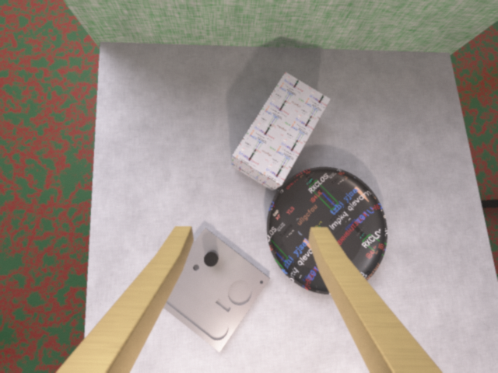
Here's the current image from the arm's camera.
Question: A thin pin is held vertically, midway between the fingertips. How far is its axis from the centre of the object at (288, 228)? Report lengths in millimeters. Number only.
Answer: 181

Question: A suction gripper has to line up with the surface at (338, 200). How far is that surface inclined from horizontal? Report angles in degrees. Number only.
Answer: 0

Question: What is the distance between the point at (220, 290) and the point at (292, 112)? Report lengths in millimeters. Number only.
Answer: 354

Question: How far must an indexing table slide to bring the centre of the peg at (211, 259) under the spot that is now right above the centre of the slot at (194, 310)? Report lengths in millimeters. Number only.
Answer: 98

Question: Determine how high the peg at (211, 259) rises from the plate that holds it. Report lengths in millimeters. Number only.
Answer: 24

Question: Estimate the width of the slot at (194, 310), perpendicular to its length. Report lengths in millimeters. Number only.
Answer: 38

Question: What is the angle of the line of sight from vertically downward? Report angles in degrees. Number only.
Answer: 10

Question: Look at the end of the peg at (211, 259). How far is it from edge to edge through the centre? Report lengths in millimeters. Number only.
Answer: 26

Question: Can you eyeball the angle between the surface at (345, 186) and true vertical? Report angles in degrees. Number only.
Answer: 65

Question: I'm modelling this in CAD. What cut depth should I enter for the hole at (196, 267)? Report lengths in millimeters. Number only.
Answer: 9

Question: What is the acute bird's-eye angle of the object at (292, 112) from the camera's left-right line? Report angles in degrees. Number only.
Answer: 59

